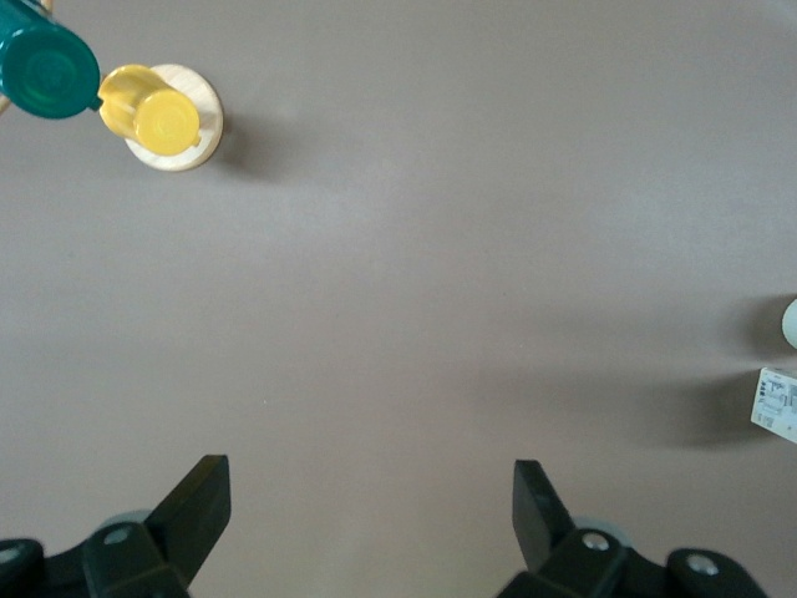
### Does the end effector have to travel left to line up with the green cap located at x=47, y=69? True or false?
true

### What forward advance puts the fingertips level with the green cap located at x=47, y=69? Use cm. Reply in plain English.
Looking down the gripper's axis, the fingertips are behind the green cap located at x=47, y=69 by 19.5 cm.

